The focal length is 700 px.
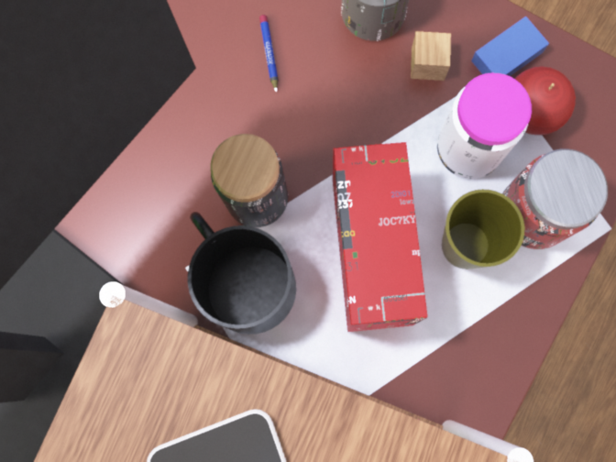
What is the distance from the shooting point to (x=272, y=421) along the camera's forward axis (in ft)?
1.386

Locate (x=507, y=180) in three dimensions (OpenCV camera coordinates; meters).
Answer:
(0.204, -0.052, 0.702)

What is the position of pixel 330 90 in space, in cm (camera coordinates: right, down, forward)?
(2.4, -14.7, 72.7)

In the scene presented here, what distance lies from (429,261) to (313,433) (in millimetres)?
306

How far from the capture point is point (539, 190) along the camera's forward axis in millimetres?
594

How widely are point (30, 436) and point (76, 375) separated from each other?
10.74 inches

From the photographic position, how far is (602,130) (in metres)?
0.710

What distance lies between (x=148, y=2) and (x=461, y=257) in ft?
1.066

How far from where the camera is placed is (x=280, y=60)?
0.735m

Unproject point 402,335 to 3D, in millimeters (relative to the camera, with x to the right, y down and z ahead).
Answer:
(92, 102, 674)

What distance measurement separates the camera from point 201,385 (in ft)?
1.404

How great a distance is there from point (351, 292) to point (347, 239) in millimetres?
45

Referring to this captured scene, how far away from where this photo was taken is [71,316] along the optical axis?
678 millimetres

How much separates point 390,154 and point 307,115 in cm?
15.1

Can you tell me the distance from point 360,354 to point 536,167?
24.1cm

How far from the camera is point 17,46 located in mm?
378

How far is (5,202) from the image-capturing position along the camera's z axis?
467mm

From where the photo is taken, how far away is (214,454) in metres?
0.412
